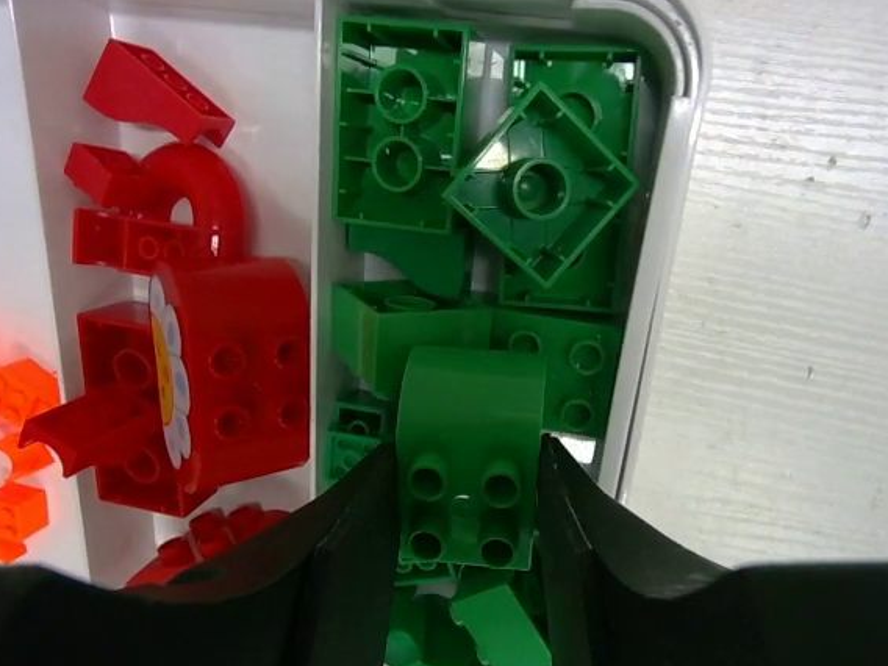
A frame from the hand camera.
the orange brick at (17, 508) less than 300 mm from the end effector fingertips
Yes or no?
yes

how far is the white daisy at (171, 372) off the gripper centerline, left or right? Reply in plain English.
The off-center distance of the white daisy at (171, 372) from the gripper centerline is 8.0 cm left.

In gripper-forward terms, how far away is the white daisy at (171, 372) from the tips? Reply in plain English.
Along where the gripper points, the separation between its tips and the white daisy at (171, 372) is 2.4 cm.

